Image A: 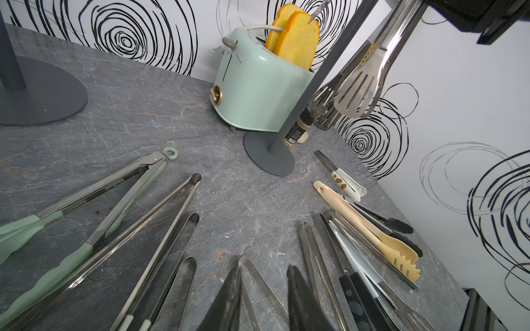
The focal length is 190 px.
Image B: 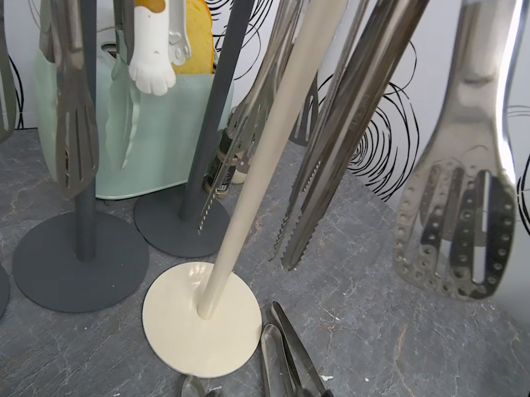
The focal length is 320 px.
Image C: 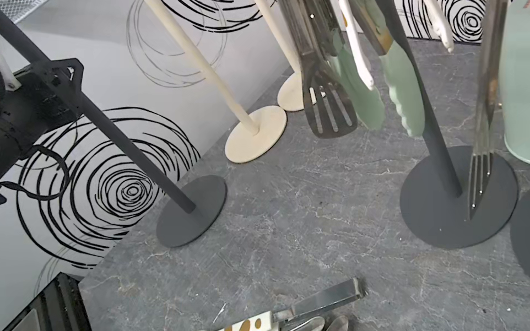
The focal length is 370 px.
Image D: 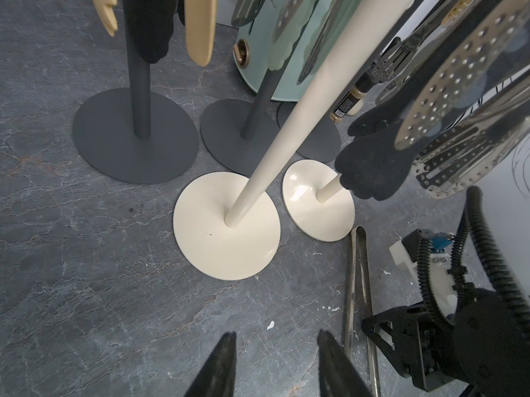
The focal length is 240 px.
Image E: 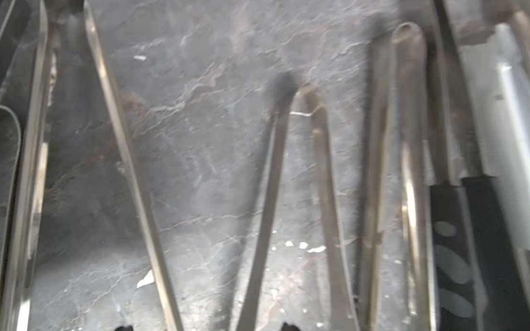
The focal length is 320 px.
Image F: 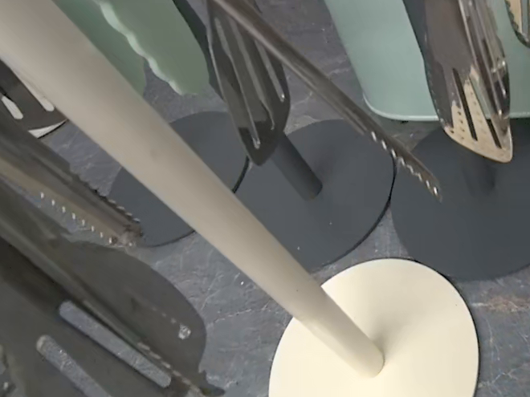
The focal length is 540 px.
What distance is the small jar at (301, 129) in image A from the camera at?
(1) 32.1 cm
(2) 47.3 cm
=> 2
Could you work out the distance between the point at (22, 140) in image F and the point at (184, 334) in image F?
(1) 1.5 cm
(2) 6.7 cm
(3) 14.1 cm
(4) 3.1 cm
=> 2
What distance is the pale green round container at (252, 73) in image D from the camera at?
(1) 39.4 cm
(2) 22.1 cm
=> 1
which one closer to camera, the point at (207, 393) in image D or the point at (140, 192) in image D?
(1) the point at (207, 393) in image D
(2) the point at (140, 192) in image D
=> 1
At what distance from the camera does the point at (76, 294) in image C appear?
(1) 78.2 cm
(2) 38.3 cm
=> 1
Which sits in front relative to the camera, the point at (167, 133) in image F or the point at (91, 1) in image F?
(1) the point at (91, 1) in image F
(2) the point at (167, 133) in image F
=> 2
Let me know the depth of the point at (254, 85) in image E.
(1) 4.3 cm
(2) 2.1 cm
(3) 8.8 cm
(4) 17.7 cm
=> 4
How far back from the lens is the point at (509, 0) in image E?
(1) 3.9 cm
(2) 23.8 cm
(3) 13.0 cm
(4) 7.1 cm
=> 2
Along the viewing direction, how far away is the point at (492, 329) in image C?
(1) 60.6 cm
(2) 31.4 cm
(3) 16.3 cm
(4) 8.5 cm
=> 2
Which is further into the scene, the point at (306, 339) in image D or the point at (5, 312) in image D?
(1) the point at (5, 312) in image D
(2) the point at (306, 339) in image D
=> 2
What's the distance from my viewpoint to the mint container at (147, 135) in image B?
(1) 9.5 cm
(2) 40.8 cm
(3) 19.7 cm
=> 2
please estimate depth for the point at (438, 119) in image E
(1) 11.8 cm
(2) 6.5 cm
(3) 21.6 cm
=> 3
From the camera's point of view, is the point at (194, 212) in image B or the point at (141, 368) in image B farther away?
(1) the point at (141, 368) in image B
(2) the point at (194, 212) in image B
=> 2
